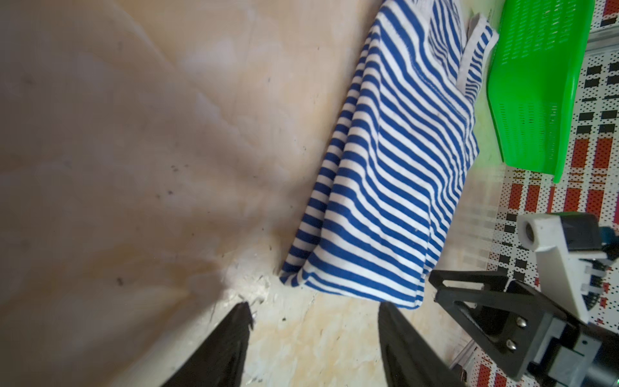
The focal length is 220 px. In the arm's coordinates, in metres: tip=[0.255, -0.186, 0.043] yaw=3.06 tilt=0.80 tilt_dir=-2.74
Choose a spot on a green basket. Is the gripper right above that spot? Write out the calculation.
Green basket: pixel (536, 100)
Spot straight below the gripper: (269, 285)
Error right in the picture ≈ 0.405 m
Error up in the picture ≈ 0.146 m
Picture right, in the arm's axes = (cos(yaw), sin(yaw)) = (cos(3.06), sin(3.06)) = (-0.997, 0.082)
Picture up, in the arm's axes = (-sin(yaw), cos(yaw)) = (-0.082, -0.997)
Move = error right × picture right + error up × picture up = 0.405 × (-0.997, 0.082) + 0.146 × (-0.082, -0.997) = (-0.416, -0.112) m
Target = tip + move = (0.255, -0.186) + (-0.416, -0.112) = (-0.161, -0.298) m
Distance to move = √((-0.416)² + (-0.112)²) = 0.431 m
Lined up (within 0.02 m)? 0.431 ≥ 0.02, so no
